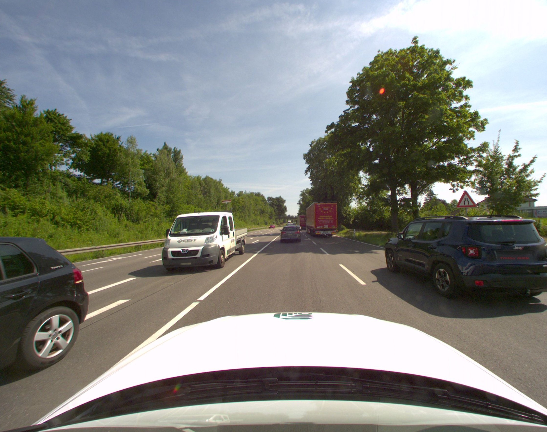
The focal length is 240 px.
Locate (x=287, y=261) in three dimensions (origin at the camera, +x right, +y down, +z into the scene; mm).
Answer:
(618, 1867, 9735)

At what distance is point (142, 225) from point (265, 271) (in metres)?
31.1

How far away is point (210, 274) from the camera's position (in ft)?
25.2

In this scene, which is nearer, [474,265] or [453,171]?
[474,265]

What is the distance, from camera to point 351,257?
1026 cm

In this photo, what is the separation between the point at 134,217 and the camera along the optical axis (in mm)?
33054

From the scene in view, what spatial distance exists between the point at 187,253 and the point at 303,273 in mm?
3984

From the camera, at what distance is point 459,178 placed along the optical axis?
18694 millimetres

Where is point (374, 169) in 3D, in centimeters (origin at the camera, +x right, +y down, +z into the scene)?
(768, -349, 1758)

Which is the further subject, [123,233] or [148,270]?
[123,233]

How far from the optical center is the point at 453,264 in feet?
14.2

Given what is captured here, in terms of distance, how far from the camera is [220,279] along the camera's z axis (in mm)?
6737

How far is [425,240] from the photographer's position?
206 inches

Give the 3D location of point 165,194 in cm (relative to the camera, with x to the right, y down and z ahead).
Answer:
(-1785, -353, 4088)

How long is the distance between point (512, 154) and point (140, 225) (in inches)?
1547

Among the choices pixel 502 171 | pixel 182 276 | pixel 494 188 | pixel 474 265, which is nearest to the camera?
pixel 474 265

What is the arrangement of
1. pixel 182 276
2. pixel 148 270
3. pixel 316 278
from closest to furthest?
pixel 316 278
pixel 182 276
pixel 148 270

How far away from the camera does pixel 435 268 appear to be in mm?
4857

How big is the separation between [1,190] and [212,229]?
21.5m

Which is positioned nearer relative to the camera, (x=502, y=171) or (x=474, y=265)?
(x=474, y=265)

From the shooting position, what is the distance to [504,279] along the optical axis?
3.44m

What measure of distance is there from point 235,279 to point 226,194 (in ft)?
225

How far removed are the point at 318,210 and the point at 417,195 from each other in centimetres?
1175
